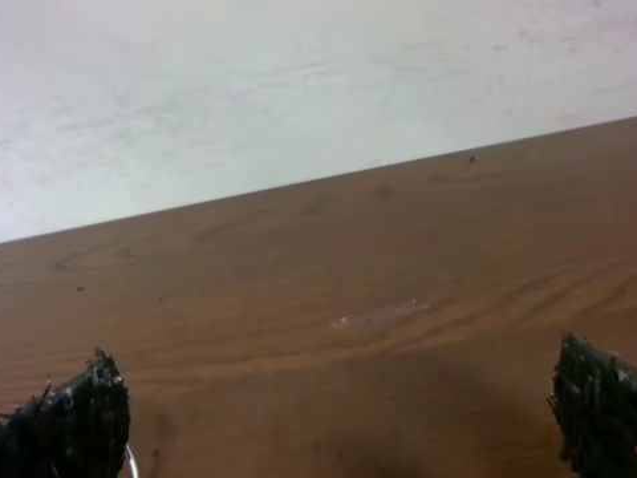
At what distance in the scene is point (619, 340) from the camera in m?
0.288

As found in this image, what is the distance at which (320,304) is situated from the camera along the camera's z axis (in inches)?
15.07

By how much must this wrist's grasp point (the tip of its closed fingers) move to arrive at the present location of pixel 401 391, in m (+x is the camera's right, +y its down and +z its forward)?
(0.054, 0.068, 0.195)

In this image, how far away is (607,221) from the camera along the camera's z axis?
40.2cm

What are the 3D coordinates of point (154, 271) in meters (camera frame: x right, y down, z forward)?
(-0.183, 0.036, 0.486)

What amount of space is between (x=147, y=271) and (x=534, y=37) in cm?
55.3

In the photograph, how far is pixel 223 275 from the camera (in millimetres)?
453

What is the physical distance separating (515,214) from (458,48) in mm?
240

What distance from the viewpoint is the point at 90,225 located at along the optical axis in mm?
634

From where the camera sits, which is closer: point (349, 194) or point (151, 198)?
point (349, 194)

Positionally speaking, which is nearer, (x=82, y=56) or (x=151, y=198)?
(x=82, y=56)

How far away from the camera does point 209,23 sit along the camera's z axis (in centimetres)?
51.5

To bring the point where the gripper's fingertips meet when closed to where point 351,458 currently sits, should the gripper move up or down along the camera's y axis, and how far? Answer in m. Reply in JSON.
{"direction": "down", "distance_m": 0.097}

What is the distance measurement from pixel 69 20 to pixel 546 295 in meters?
0.588

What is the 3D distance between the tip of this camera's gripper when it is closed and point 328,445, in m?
0.197

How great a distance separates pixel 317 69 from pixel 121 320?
1.222ft

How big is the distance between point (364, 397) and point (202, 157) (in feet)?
1.384

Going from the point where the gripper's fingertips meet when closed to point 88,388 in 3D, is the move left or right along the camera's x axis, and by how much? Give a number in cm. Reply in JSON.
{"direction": "left", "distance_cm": 4.7}

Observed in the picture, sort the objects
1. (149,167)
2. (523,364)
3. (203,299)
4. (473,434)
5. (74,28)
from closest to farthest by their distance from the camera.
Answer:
(473,434)
(523,364)
(203,299)
(74,28)
(149,167)

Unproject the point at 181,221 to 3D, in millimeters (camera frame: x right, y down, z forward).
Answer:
(-185, -24, 587)

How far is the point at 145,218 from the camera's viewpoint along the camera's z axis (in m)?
0.619

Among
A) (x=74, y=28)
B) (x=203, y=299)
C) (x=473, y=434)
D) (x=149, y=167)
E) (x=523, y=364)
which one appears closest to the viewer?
(x=473, y=434)

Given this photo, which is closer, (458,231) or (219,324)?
(219,324)

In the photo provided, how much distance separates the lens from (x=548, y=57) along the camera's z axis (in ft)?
1.802

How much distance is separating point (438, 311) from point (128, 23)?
1.578 ft

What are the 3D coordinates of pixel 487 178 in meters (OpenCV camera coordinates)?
(0.206, -0.073, 0.518)

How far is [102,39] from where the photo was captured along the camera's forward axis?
51.9 centimetres
